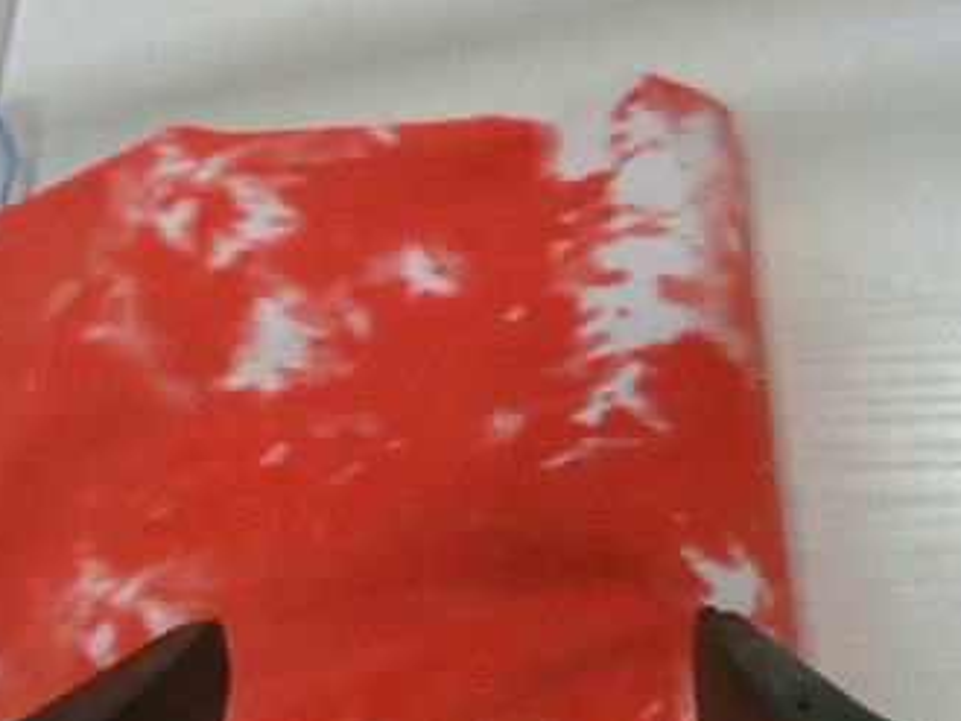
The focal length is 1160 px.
how far do the fingers have to go forward to get to the cloth at (x=378, y=456) -> 8 cm
Looking at this frame, should the TCP go left to align with the cloth at (x=378, y=456)? Return a boolean. -> True
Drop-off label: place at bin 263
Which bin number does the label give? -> The label gives bin 263.
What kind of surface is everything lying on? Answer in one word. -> Table
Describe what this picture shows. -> A shiny, wrinkled red sheet or packet with bright white glare lies on a pale surface, with two dark gripper tips at the bottom edge.
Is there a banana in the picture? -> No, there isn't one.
